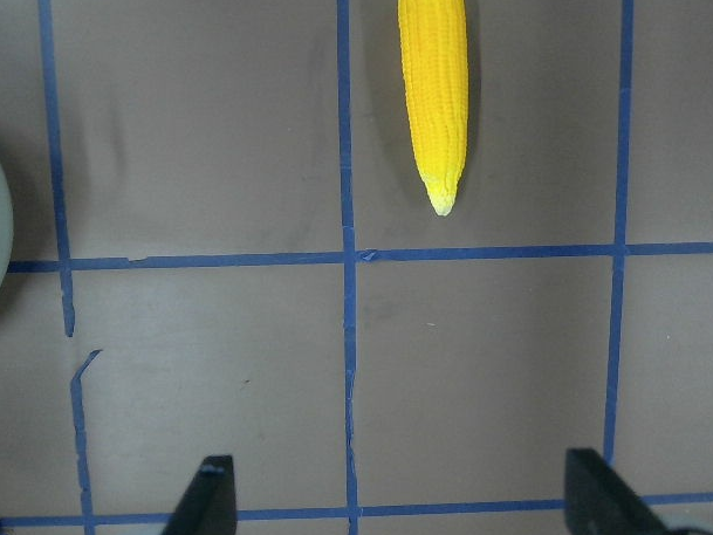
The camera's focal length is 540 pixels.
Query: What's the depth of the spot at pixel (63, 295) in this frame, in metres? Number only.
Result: 0.467
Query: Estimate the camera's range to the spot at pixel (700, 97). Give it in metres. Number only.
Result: 0.457
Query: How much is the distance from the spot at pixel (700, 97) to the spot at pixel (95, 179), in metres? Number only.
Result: 0.513
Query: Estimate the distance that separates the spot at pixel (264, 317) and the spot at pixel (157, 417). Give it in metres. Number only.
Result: 0.134
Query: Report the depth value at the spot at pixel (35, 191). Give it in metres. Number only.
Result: 0.453
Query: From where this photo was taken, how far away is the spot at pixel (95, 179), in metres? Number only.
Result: 0.454
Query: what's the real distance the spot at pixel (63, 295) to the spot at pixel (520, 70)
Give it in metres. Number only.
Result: 0.431
